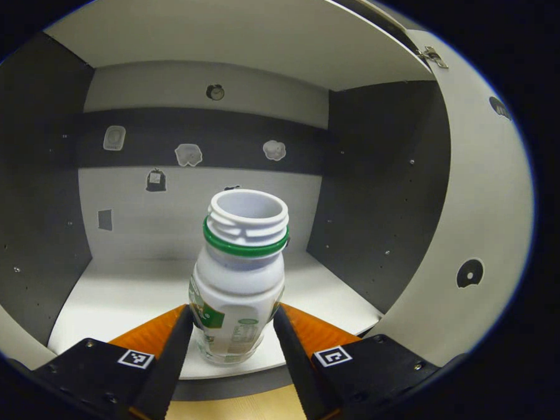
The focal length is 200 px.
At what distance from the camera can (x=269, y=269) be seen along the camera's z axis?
8.3 centimetres

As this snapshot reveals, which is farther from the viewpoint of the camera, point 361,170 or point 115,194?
point 361,170

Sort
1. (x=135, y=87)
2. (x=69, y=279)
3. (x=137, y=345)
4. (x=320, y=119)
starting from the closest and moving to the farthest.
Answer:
(x=137, y=345) < (x=69, y=279) < (x=135, y=87) < (x=320, y=119)

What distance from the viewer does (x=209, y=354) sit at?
0.114 meters

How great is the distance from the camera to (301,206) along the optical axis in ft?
1.437

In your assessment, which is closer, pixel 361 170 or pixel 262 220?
pixel 262 220

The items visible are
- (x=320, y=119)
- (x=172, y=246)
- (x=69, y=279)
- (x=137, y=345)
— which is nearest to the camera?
(x=137, y=345)

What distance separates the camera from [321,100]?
0.375m

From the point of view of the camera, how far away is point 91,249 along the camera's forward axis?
0.247 metres

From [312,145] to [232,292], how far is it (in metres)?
0.384

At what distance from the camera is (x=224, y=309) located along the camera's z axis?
7.8cm

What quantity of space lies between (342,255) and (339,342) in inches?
12.13

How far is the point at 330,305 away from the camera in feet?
0.974

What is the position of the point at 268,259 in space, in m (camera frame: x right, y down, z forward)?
(-0.004, 0.023, 0.080)

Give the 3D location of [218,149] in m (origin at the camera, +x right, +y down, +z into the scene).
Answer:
(-0.100, -0.119, 0.312)

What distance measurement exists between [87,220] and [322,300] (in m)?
0.452

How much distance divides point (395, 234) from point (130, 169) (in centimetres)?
43.9

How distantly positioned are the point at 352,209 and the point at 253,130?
243mm

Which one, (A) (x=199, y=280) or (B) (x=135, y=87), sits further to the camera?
(B) (x=135, y=87)

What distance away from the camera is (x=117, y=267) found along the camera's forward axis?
253 mm

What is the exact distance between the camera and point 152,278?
263 millimetres

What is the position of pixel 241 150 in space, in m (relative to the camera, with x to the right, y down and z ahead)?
(-0.064, -0.120, 0.333)

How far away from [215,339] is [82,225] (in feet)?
1.115
